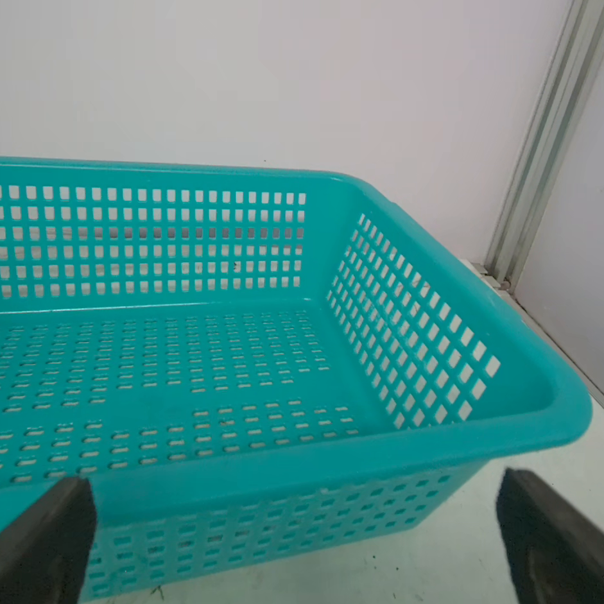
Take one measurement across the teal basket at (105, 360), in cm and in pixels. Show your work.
Physical span: about 24.8 cm
Edge pixels: (68, 161), (148, 586)
Span in the image = sqrt((148 - 68)^2 + (586 - 161)^2) = 432 px
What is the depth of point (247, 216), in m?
0.35
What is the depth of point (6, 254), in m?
0.31
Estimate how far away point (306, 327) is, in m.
0.35
